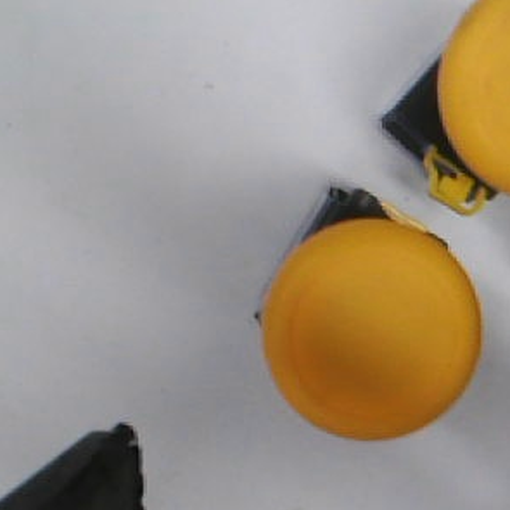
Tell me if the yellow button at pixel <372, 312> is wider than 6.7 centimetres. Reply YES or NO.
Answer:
NO.
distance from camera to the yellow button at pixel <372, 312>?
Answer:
144 millimetres.
